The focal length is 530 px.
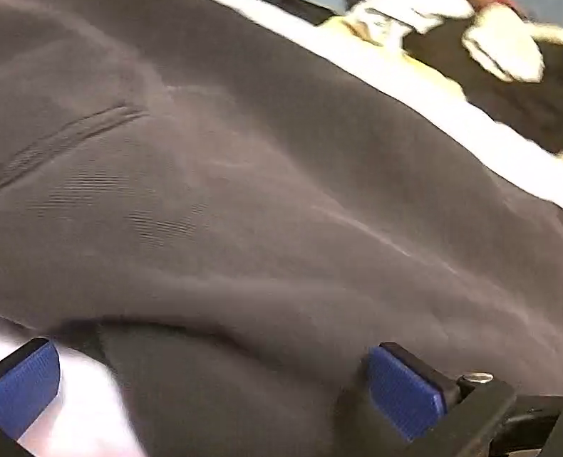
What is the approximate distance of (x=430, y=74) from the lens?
102.3 centimetres

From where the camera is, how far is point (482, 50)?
3.295 ft

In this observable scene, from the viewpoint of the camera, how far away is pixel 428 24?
3.409 feet

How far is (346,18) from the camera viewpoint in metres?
1.085

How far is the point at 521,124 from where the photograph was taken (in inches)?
37.73

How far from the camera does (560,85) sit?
994mm

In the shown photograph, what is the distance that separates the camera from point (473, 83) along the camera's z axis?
1.020 metres
